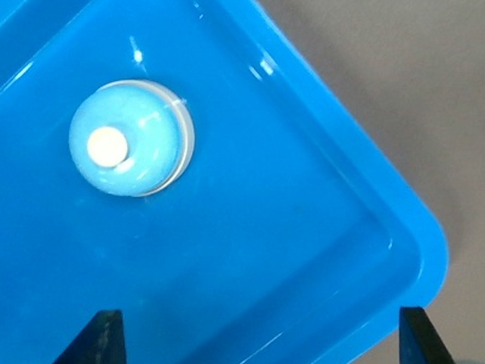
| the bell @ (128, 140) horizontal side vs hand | left |
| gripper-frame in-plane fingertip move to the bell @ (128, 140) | 68 mm left and 55 mm up |
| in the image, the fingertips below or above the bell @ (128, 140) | below |
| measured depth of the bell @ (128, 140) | 229 mm |
